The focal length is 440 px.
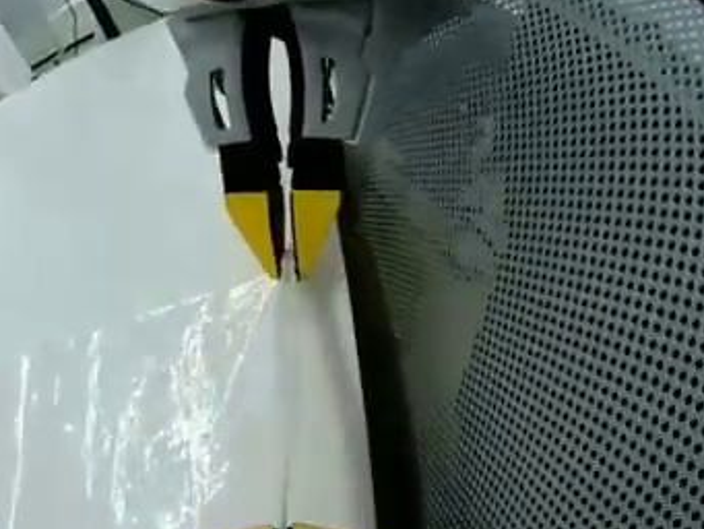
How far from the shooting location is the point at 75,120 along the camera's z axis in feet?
1.445

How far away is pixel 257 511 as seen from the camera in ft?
0.505

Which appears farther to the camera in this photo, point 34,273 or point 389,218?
point 34,273

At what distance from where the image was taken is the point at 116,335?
0.221m

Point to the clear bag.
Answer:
(157, 395)

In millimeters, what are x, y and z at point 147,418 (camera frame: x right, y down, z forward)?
(-98, 74, 186)

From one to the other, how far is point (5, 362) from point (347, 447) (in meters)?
0.238

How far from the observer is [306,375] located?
19.2 centimetres

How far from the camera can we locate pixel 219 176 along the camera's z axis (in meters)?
0.297

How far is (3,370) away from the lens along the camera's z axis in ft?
0.712

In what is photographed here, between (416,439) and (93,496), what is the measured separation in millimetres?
155

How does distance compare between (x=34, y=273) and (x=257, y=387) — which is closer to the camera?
(x=257, y=387)

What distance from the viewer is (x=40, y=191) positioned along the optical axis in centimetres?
35.1

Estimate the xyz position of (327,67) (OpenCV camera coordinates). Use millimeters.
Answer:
(-7, -82, 168)

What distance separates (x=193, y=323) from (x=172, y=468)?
0.078m

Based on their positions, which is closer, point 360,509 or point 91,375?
point 360,509

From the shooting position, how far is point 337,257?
232 millimetres

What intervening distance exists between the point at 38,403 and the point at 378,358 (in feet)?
0.649
